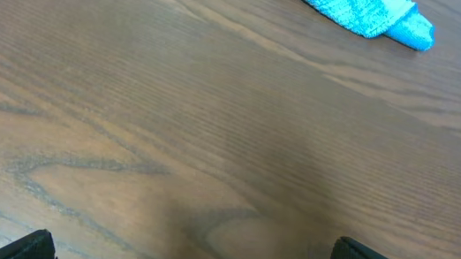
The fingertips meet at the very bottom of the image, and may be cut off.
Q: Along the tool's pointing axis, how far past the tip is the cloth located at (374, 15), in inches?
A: 12.3 in.
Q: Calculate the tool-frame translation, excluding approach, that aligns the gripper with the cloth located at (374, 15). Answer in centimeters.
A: Right 22.1 cm, up 8.0 cm.
